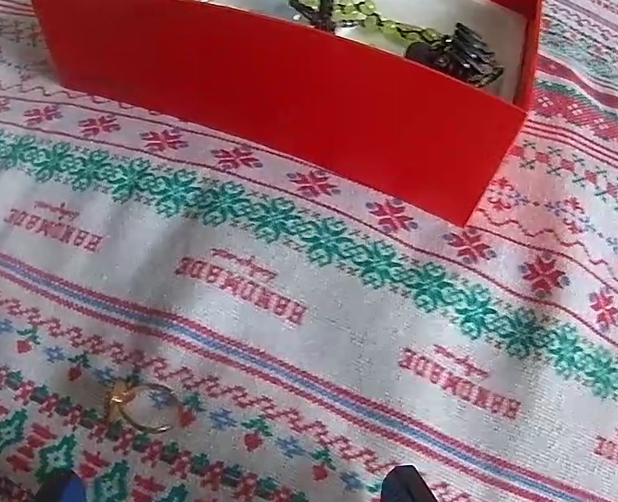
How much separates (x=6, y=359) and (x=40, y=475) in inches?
1.50

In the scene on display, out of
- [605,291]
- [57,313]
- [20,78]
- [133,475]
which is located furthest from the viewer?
[20,78]

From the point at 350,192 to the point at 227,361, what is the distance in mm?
74

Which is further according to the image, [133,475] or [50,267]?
[50,267]

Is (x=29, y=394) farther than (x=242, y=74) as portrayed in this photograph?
No

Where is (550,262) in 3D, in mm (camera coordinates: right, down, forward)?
(85, 1, 164)

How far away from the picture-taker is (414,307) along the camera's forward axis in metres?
0.150

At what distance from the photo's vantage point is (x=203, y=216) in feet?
0.524

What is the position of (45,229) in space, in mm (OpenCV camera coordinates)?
(-88, -10, 155)

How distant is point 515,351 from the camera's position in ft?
0.482

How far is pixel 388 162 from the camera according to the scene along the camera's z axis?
164mm

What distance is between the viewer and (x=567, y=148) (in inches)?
7.69

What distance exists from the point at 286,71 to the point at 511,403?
120 mm

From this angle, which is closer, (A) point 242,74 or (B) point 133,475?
(B) point 133,475

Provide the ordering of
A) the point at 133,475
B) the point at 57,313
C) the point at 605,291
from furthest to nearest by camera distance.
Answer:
the point at 605,291, the point at 57,313, the point at 133,475

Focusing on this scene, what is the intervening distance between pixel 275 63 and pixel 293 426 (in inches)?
4.20

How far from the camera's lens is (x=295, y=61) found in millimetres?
147

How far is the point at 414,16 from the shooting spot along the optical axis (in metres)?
0.181

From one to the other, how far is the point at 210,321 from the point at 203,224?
1.32 inches

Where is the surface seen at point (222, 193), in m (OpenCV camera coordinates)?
(-0.028, -0.019, 0.165)

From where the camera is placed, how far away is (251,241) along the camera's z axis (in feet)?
0.509

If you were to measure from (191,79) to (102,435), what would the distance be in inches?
4.78

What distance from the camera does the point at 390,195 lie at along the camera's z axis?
0.176 m
